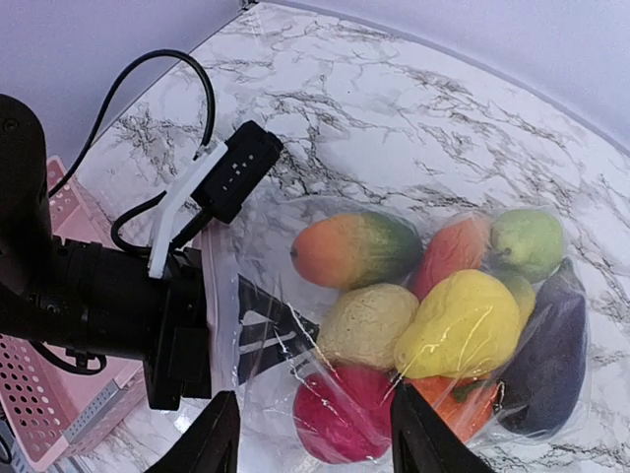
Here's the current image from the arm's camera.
The actual distance between the yellow pear at column 458, row 326 and the dark eggplant at column 546, row 360 is close to 3.2 inches.
The estimated depth of the orange-green mango at column 354, row 249 from the camera is 9.4 inches.
The dark eggplant at column 546, row 360 appears at a camera distance of 7.2 inches.
The real-world distance between the red apple at column 345, row 415 and the orange-green mango at column 354, row 249 is approximately 4.5 inches.
The red apple at column 345, row 415 sits 7.6 inches from the camera.
Pixel column 76, row 426 appears at a camera distance of 7.7 inches.
The distance from the camera to the yellow pear at column 458, row 326 is 7.3 inches.
The 3D distance between pixel column 51, row 125 and pixel column 489, row 267 comes to 24.4 inches.
